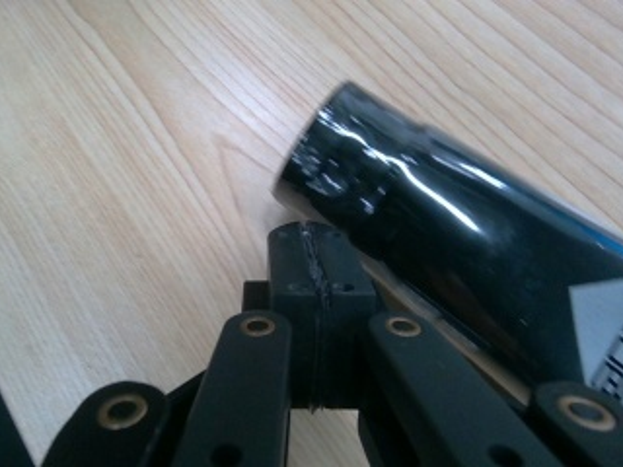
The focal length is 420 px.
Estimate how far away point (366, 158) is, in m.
0.108
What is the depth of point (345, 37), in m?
0.152
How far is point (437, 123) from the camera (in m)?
0.139
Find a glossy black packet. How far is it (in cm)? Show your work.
Position in the image: (561, 298)
Endpoints: (463, 333), (544, 195)
Span in the image = sqrt((544 - 463)^2 + (333 - 195)^2) = 160 px
Actual span ≈ 4.0 cm
Distance from the camera = focal length * actual span / span in the image = 420 * 4.0 / 160 = 10.5 cm
